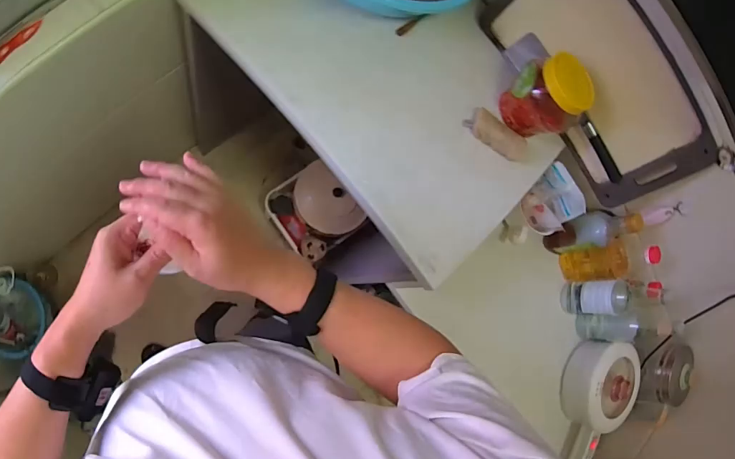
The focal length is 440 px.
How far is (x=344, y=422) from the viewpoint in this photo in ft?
1.007

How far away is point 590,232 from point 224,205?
0.660m

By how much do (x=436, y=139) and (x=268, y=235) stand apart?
31.72 inches

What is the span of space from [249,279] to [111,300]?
12.4cm

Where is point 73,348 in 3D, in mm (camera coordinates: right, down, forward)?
(-249, 104, 308)

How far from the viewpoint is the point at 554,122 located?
0.629 meters

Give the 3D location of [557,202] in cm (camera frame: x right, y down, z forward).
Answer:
(35.9, -5.2, 76.6)

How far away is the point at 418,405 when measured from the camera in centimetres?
36.1

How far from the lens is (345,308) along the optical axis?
1.337ft

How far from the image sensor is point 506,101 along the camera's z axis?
26.86 inches

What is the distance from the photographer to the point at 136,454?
280 millimetres

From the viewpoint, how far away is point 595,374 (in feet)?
2.490

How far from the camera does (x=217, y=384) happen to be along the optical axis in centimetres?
35.8

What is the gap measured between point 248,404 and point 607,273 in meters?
0.724

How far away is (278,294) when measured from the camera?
1.304 ft

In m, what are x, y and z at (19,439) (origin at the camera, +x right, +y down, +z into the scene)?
(-0.282, 0.183, 0.253)
